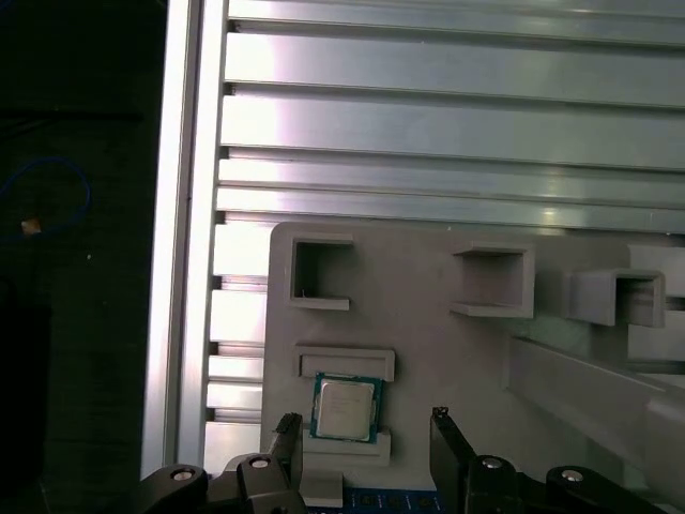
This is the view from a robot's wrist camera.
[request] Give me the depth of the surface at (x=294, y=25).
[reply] Roughly 26.3 centimeters.
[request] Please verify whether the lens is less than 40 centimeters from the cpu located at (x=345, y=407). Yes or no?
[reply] yes
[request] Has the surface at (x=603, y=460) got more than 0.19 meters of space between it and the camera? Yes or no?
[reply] yes
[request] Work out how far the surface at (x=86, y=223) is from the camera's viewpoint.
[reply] I'd estimate 111.1 centimeters.
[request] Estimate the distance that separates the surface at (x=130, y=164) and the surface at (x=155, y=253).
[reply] Looks like 100.4 centimeters.
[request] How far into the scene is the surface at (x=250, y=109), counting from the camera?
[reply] Depth: 26.0 centimeters.
